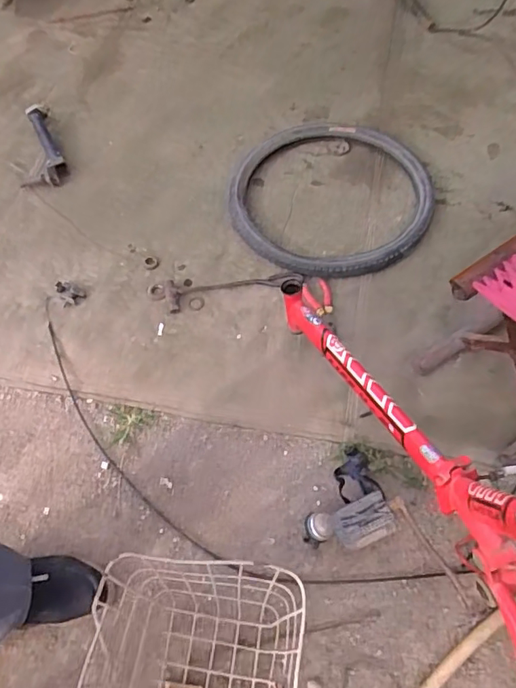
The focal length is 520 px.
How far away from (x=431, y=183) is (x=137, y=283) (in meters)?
0.680

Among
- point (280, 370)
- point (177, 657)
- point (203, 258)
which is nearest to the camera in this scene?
point (177, 657)

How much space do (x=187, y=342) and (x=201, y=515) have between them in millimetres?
347

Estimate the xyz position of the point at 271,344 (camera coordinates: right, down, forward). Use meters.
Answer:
(0.028, 0.001, 1.031)

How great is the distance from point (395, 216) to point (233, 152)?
1.358 feet

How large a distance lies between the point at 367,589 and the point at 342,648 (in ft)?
0.312

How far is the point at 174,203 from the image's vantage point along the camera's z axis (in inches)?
50.66

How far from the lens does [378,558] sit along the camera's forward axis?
2.830ft

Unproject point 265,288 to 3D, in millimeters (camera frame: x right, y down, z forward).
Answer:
(16, -117, 1092)

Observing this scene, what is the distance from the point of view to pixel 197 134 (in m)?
1.296

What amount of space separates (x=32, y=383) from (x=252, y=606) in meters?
0.617

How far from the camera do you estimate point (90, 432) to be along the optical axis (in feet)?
3.324

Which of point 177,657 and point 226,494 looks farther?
point 226,494

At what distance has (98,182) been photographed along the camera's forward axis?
131.4 centimetres

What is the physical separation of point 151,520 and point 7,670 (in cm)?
31.0

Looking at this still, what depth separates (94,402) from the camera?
1035 mm

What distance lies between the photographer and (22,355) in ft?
3.598

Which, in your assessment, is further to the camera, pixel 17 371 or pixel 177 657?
pixel 17 371

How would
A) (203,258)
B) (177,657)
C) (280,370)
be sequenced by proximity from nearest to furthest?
(177,657), (280,370), (203,258)

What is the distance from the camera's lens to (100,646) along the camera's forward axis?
0.683 meters

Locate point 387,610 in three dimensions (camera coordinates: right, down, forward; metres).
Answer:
(0.205, 0.424, 0.821)

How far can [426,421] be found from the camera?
38.28 inches
